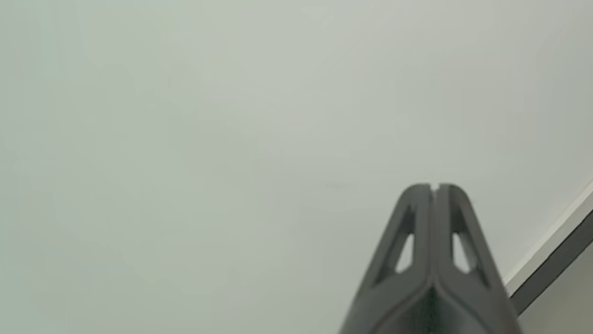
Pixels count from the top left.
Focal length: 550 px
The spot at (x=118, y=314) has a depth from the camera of 93 cm.
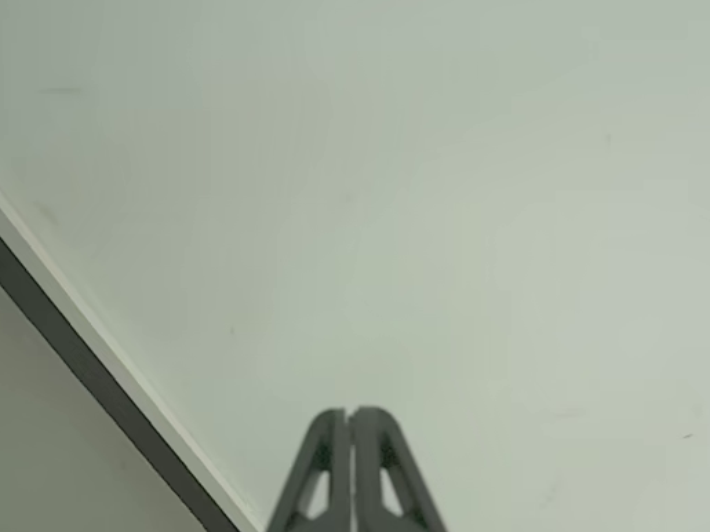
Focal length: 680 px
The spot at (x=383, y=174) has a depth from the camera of 65 cm.
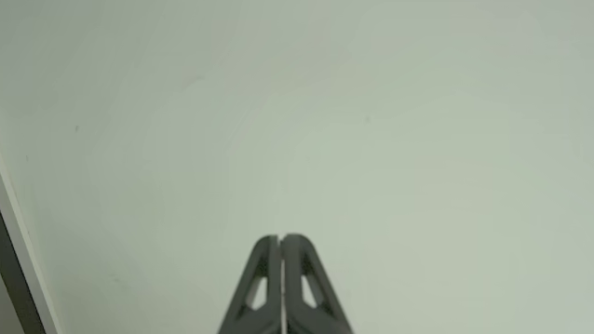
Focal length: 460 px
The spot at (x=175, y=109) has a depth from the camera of 64 cm.
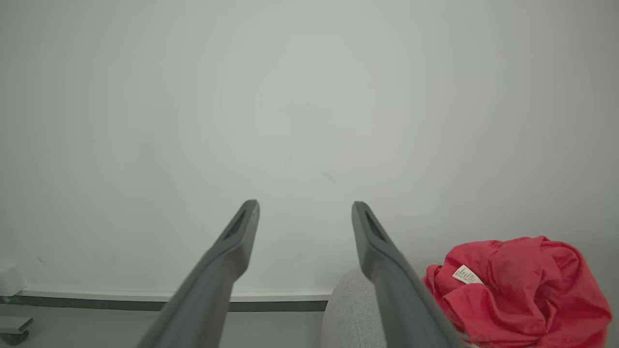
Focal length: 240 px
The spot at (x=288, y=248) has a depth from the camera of 68 cm.
